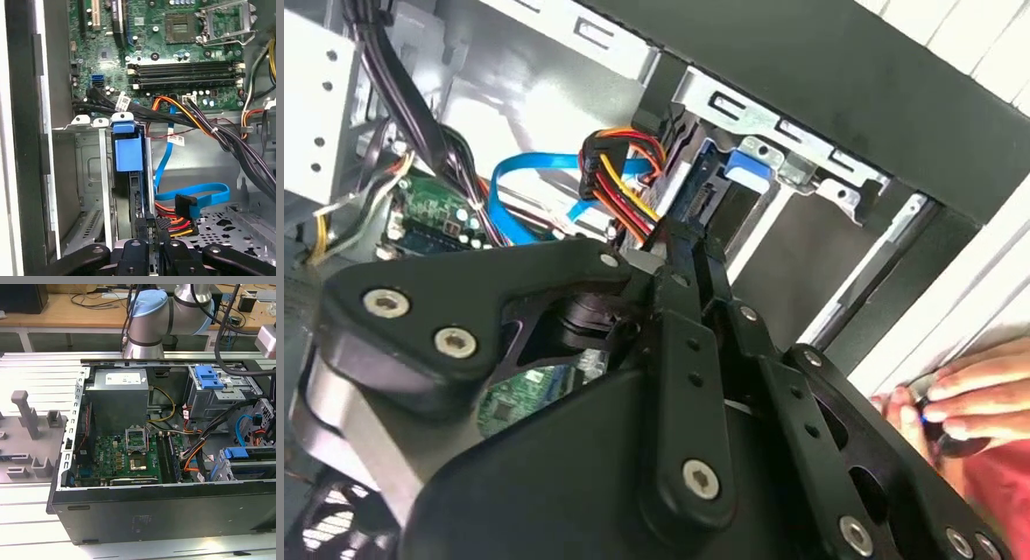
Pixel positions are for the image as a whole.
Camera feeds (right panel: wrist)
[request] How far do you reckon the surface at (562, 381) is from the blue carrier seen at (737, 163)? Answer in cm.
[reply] about 26.0 centimeters
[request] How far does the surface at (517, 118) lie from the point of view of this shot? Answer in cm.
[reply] about 31.4 centimeters
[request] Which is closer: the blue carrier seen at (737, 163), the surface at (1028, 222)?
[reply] the blue carrier seen at (737, 163)
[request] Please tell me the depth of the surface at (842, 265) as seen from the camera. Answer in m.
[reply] about 0.200 meters
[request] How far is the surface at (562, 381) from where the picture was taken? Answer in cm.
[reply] about 37.1 centimeters
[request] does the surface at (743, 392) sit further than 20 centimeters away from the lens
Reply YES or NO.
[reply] NO
